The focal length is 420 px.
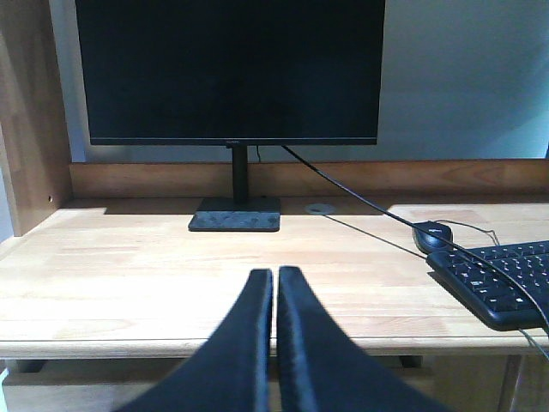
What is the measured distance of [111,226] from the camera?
81.0 cm

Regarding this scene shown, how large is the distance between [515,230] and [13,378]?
2.745 ft

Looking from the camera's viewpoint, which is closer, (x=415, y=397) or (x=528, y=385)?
(x=415, y=397)

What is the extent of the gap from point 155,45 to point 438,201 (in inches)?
26.42

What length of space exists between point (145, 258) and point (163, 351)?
215 mm

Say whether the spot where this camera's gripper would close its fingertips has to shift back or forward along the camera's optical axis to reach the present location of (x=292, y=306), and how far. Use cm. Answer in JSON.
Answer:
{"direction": "back", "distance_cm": 2.7}

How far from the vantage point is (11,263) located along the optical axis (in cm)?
66.8

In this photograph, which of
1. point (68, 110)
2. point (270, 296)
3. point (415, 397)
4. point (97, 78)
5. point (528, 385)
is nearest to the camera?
point (415, 397)

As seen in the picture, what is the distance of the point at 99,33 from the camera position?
751 millimetres

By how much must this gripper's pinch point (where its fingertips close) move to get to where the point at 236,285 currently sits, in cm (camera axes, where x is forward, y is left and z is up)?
(49.4, 5.9, -10.4)

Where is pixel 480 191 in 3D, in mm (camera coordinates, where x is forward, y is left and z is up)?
(1004, -476, 3)

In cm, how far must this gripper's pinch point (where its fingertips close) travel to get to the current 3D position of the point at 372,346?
42.6

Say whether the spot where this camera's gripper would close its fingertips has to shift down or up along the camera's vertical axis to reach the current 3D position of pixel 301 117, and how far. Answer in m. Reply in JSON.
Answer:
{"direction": "up", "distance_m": 0.175}

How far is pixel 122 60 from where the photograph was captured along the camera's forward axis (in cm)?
76.6

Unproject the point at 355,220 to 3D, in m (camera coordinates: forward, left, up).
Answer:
(0.856, -0.158, -0.055)

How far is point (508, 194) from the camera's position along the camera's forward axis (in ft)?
3.295

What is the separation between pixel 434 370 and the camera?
0.549 m

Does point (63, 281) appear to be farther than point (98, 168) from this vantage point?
No

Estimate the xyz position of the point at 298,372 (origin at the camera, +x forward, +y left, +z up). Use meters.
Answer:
(0.070, -0.004, -0.030)

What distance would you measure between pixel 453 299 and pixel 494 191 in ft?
1.701

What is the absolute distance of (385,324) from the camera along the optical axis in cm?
53.2

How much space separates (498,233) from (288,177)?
436 mm

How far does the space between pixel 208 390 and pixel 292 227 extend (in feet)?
2.468

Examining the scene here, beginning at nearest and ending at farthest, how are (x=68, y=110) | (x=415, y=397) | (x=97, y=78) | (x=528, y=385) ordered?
1. (x=415, y=397)
2. (x=528, y=385)
3. (x=97, y=78)
4. (x=68, y=110)

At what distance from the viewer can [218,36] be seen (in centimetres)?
76.3

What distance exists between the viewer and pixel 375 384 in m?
0.065

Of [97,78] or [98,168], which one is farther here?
[98,168]
